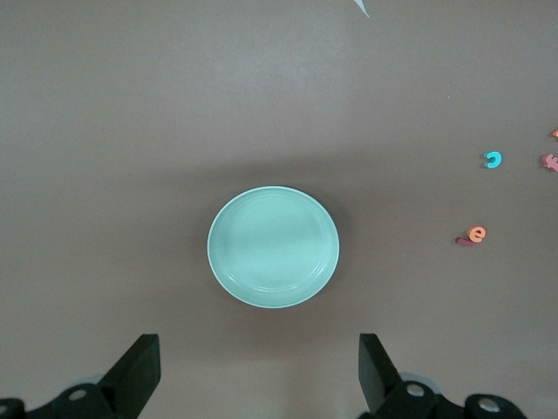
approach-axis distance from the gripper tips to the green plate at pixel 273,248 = 361 millimeters
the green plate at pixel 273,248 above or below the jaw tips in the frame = above
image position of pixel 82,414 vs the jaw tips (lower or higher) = lower
